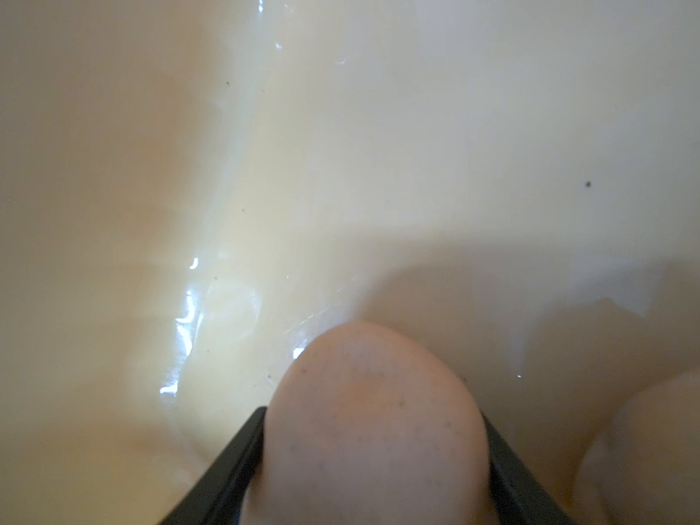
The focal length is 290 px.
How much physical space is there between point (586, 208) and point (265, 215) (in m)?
0.117

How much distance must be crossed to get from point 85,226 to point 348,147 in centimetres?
9.2

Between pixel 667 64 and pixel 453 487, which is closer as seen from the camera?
pixel 453 487

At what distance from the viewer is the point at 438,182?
0.105m

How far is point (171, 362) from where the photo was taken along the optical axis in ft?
0.456

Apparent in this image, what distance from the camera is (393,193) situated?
0.359 feet

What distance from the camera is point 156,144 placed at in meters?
0.108

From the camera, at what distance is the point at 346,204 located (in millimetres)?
114

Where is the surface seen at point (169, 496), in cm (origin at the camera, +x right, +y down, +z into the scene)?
(-7.4, 9.0, 12.6)

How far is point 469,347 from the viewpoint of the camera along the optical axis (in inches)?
4.25

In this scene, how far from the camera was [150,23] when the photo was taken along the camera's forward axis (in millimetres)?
98

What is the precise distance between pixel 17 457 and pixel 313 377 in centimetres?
10.9

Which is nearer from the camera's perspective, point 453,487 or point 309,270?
point 453,487

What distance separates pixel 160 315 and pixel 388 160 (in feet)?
0.367

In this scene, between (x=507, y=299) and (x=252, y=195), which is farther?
(x=252, y=195)

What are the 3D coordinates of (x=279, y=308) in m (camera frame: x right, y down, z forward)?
(-0.029, 0.018, 0.127)

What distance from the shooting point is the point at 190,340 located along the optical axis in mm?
139

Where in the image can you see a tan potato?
(373,363)
